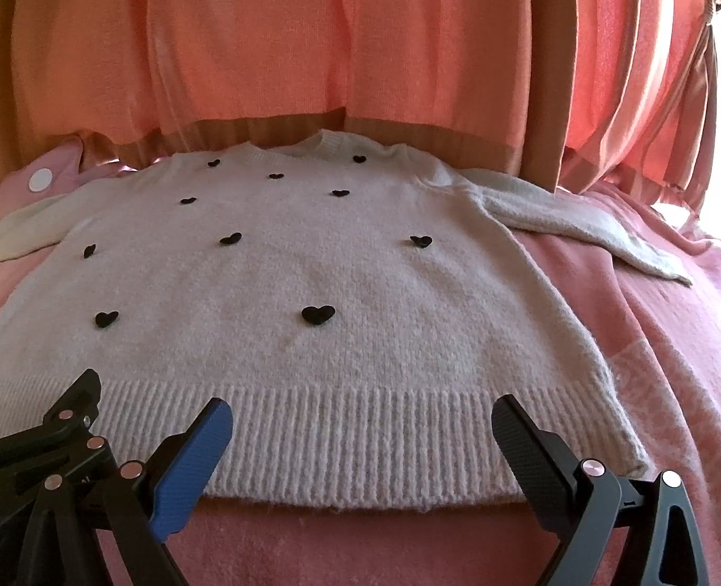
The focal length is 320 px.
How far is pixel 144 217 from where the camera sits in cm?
28.9

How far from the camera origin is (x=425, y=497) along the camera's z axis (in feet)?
0.343

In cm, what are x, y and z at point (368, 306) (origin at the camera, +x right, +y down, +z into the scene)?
(0.5, 0.8, 19.3)

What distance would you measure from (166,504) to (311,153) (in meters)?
0.474

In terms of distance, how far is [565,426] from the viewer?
122 millimetres

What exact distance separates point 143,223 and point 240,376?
0.246m

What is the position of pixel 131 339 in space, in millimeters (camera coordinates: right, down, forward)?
(-140, 27, 158)

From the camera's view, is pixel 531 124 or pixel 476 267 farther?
pixel 531 124

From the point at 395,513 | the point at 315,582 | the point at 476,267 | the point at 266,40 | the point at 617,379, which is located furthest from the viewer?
the point at 266,40

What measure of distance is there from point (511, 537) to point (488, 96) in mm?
463

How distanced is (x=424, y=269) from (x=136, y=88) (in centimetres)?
50.4

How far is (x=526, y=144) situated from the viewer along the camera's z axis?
0.403 meters

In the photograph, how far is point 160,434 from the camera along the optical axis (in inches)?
4.53

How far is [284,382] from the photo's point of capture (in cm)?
14.7

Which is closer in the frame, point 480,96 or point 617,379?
point 617,379

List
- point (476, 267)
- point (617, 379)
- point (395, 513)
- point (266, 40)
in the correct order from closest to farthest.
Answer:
point (395, 513), point (617, 379), point (476, 267), point (266, 40)

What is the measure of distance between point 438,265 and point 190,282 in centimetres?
17.9

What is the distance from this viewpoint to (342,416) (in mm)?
133

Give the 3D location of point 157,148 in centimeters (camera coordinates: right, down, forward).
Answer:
(-36.0, -26.3, 44.9)

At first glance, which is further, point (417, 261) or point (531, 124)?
point (531, 124)

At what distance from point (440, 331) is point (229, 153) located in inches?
16.95

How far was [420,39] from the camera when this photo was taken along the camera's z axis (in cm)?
34.2

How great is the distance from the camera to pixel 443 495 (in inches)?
4.12
